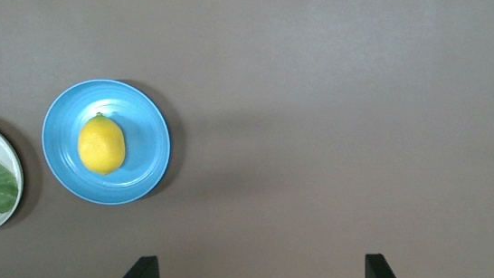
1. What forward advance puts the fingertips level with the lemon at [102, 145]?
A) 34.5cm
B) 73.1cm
A
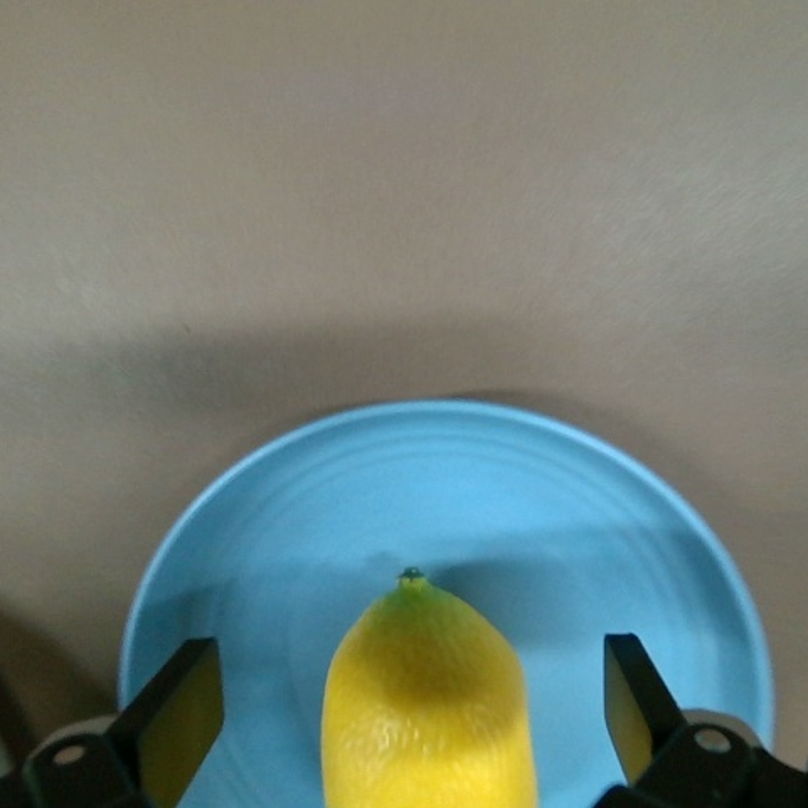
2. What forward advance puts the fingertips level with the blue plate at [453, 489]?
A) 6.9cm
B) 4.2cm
B
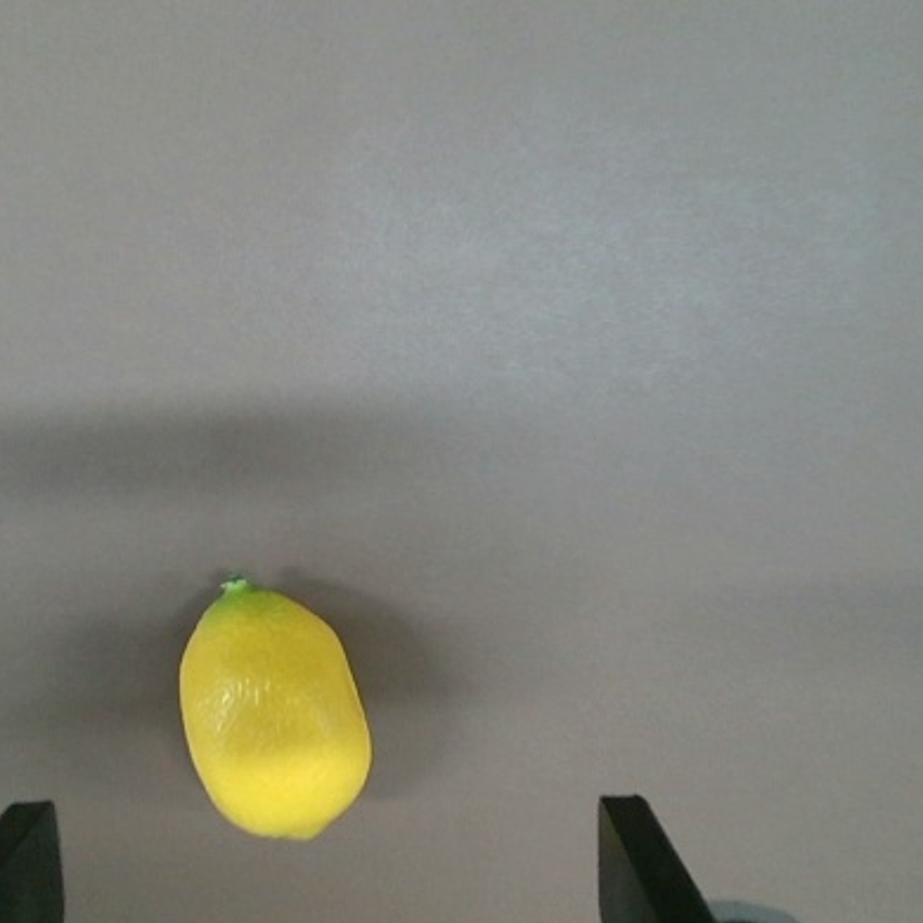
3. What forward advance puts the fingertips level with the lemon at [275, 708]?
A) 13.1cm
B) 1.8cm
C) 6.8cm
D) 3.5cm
A
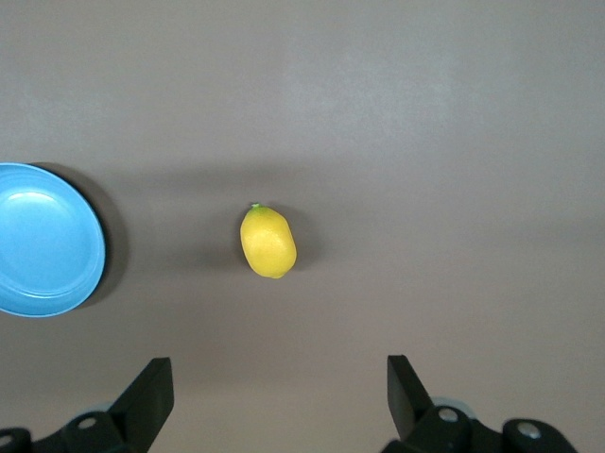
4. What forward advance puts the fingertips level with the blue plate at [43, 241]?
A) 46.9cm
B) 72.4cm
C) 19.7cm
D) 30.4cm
D
